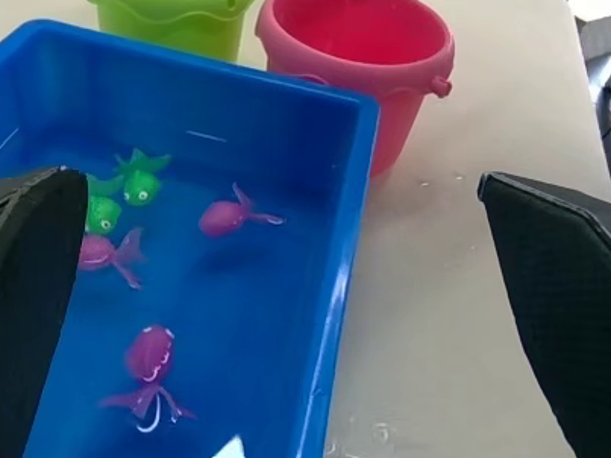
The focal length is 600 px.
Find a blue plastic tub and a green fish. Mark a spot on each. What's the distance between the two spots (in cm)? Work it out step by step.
Blue plastic tub: pixel (250, 301), depth ≈ 27.5 cm
Green fish: pixel (137, 175), depth ≈ 32.3 cm
Difference across the image ≈ 8.5 cm
Depth difference = 32.3 - 27.5 = 4.8 cm
Total distance = √(difference across the image² + depth difference²) = √(8.5² + 4.8²) = 9.8 cm
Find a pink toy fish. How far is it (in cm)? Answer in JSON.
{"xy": [223, 217], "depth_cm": 30.8}
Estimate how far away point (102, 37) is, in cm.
32.5
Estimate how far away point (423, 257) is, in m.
0.33
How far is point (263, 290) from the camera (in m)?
0.28
